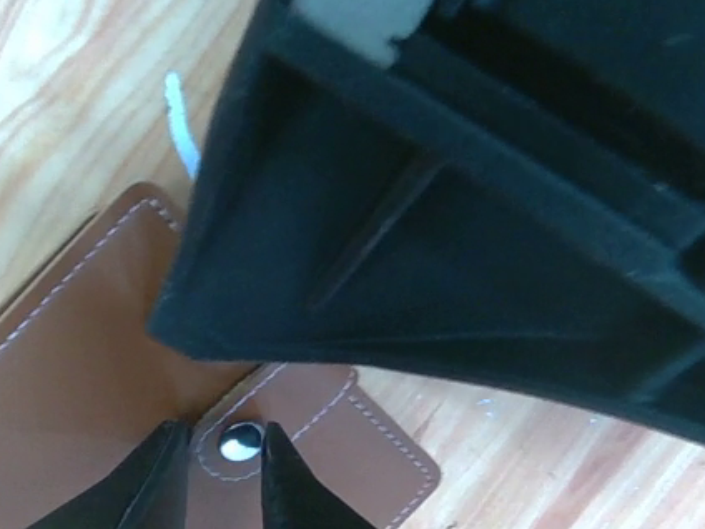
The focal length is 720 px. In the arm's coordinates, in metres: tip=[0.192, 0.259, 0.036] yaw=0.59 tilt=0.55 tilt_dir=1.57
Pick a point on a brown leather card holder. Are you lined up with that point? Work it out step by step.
Brown leather card holder: at (60, 383)
Where the gripper would land: (215, 429)
Gap right in the picture ≈ -0.030 m
Gap up in the picture ≈ 0.013 m
Picture right, in the arm's axes = (cos(yaw), sin(yaw)) = (cos(0.59), sin(0.59)) = (0.831, 0.556)
Picture up, in the arm's axes = (-sin(yaw), cos(yaw)) = (-0.556, 0.831)
Move = gap right · picture right + gap up · picture up = -0.030 · (0.831, 0.556) + 0.013 · (-0.556, 0.831) = (-0.032, -0.006) m
Goal = tip + move = (0.192, 0.259) + (-0.032, -0.006) = (0.160, 0.253) m
Length of the move = √((-0.032)² + (-0.006)²) = 0.033 m
Lined up (within 0.02 m)? 0.033 ≥ 0.02, so no
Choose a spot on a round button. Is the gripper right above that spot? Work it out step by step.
Round button: at (241, 438)
Where the gripper would land: (215, 429)
Gap right in the picture ≈ 0.006 m
Gap up in the picture ≈ -0.003 m
Picture right, in the arm's axes = (cos(yaw), sin(yaw)) = (cos(0.59), sin(0.59)) = (0.831, 0.556)
Picture up, in the arm's axes = (-sin(yaw), cos(yaw)) = (-0.556, 0.831)
Move = gap right · picture right + gap up · picture up = 0.006 · (0.831, 0.556) + (-0.003) · (-0.556, 0.831) = (0.007, 0.001) m
Goal = tip + move = (0.192, 0.259) + (0.007, 0.001) = (0.199, 0.260) m
Length of the move = √(0.007² + 0.001²) = 0.007 m
Lined up (within 0.02 m)? 0.007 < 0.02, so yes
